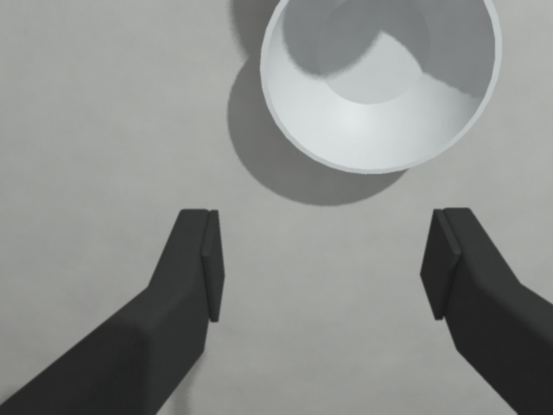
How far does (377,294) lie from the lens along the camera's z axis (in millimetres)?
373

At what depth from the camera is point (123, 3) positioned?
0.851 ft

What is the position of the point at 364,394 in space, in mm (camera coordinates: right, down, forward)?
(83, 177, 452)

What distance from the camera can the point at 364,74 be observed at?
0.874ft

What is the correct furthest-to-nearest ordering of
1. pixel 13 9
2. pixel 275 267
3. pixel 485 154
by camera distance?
1. pixel 275 267
2. pixel 485 154
3. pixel 13 9

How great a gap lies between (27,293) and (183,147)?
0.206 meters

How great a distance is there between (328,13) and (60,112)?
0.175 metres

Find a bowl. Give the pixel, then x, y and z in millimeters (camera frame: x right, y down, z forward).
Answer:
(378, 77), at (57, -73, 267)

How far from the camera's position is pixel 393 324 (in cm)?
39.2

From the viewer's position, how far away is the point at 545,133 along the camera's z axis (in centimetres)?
28.2

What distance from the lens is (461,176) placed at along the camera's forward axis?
0.998 feet

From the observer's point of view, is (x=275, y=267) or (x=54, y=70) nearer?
(x=54, y=70)

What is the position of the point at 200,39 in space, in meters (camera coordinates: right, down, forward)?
(-0.042, -0.093, 0.267)

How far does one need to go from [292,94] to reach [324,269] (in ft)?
0.491

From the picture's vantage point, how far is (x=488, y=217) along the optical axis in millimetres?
321

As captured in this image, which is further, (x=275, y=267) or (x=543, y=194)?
(x=275, y=267)

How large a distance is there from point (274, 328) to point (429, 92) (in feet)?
0.770

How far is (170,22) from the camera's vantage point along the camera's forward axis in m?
0.263
